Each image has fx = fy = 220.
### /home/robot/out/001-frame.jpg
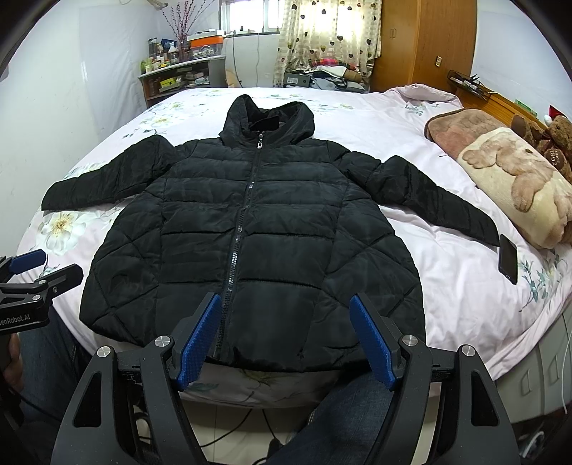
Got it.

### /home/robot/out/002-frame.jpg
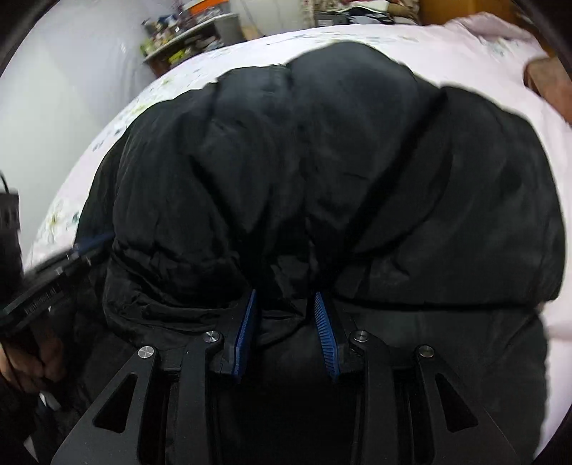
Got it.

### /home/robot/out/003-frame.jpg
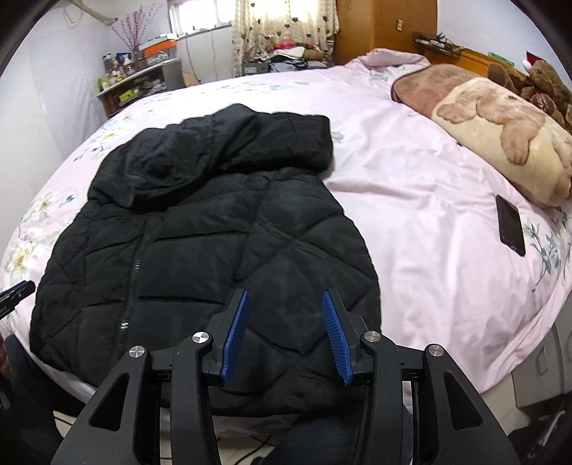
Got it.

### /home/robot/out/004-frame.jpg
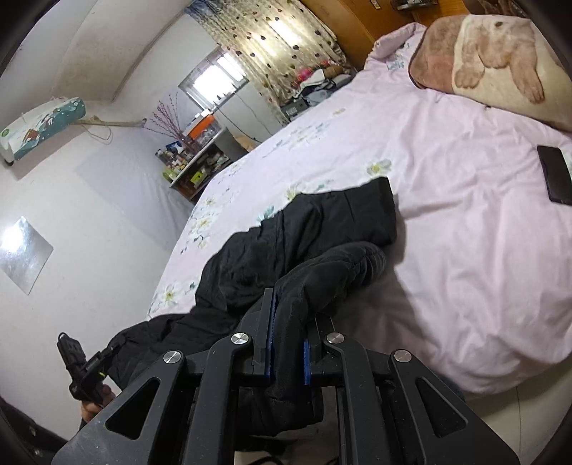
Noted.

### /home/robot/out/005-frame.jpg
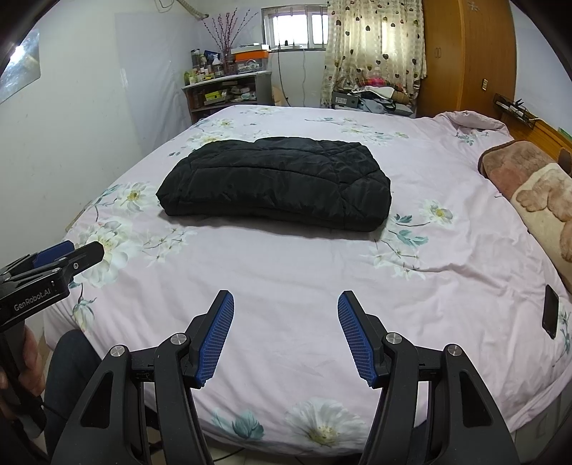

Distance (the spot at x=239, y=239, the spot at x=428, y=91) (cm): 198.8
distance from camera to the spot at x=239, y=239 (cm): 40.4
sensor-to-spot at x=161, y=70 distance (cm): 114.8
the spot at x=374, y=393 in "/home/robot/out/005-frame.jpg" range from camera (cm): 21.0
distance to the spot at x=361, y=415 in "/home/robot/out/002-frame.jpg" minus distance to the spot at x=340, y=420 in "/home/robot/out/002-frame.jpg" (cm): -2.9
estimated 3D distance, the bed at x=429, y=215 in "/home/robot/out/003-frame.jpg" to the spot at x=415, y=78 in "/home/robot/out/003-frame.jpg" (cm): 69.9
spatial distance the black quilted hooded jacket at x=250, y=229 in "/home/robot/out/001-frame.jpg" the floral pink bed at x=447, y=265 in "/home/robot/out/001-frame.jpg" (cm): 34.3
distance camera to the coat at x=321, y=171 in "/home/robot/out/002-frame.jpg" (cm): 9.7
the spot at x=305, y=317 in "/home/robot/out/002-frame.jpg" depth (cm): 10.7
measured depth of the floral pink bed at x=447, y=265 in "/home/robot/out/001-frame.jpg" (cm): 31.1
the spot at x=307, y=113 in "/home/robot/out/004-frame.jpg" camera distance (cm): 116.1
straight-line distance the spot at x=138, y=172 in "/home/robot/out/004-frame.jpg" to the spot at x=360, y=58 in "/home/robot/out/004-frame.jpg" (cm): 219.3
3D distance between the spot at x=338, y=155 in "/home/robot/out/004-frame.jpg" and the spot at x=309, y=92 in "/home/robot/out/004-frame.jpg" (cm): 132.4
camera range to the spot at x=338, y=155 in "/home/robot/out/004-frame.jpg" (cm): 63.2
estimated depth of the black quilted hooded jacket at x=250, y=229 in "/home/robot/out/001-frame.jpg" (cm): 31.6
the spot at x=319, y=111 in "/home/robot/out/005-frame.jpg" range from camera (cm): 107.1
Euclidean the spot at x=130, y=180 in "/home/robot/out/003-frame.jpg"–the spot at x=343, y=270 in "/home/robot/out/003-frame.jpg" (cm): 32.3
